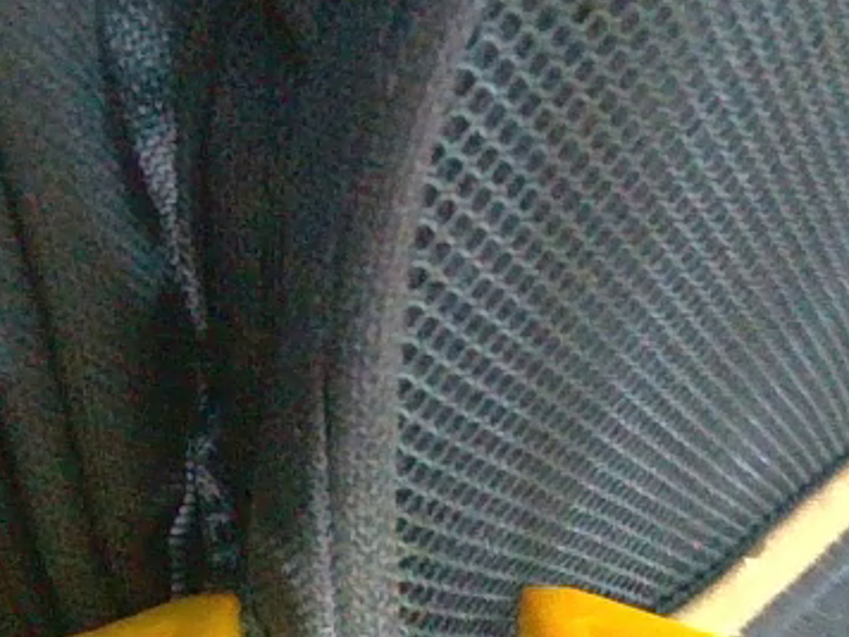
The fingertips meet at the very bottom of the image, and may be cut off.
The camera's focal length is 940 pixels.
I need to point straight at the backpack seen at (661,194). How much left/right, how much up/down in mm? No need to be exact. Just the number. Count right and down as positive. 27, -42
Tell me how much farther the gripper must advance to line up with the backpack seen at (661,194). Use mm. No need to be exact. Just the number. 14
